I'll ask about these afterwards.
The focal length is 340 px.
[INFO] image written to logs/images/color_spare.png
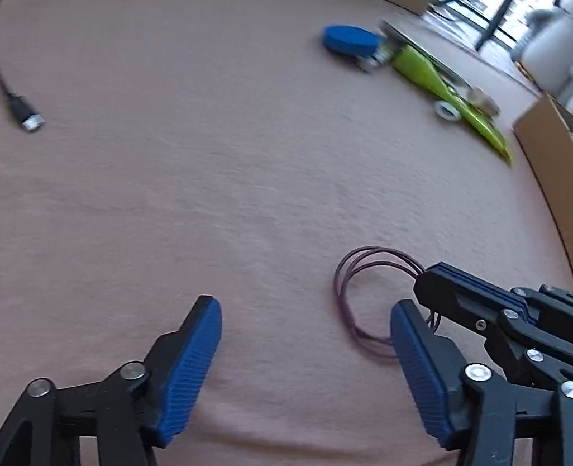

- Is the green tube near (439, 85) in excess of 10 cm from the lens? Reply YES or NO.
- YES
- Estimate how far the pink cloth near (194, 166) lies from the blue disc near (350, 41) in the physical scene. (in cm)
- approximately 17.5 cm
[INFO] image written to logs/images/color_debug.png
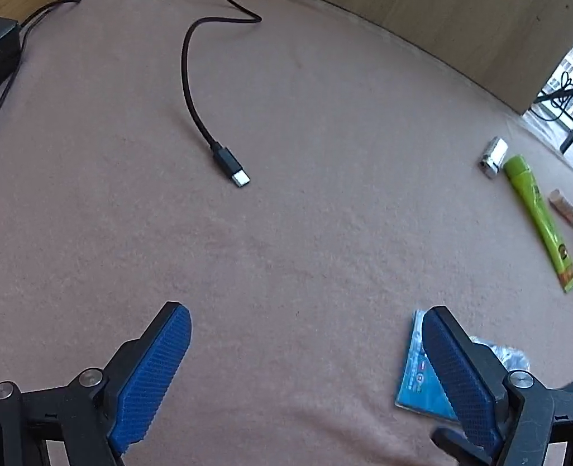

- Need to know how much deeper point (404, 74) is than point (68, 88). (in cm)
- approximately 16.0 cm
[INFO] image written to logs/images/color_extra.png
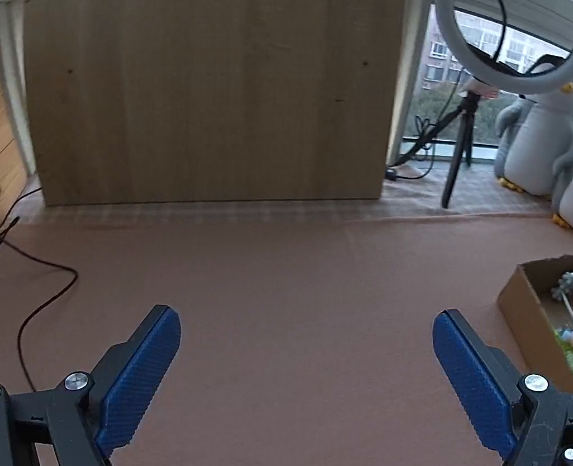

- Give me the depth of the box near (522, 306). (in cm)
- approximately 32.2 cm
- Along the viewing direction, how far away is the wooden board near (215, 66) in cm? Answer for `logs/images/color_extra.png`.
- approximately 40.0 cm
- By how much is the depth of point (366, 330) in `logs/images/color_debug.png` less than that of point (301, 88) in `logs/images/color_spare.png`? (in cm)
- 4.4 cm
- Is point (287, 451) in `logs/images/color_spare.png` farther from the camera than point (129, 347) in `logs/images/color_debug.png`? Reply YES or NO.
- YES
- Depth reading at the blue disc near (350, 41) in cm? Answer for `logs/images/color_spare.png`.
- approximately 24.2 cm
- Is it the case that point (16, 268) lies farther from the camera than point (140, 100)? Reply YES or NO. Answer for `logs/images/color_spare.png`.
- NO
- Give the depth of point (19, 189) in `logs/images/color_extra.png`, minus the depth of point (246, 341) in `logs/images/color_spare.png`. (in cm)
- 35.4 cm
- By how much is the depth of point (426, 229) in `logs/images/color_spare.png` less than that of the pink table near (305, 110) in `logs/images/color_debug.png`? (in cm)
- 4.5 cm
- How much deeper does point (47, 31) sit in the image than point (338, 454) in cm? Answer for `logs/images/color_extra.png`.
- approximately 8.3 cm
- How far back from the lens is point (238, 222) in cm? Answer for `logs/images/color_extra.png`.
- approximately 47.0 cm
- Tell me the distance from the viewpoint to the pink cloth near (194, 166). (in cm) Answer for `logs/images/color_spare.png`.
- approximately 16.1 cm
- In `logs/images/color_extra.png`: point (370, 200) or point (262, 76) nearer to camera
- point (262, 76)
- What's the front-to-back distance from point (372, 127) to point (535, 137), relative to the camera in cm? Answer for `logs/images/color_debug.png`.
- approximately 16.4 cm
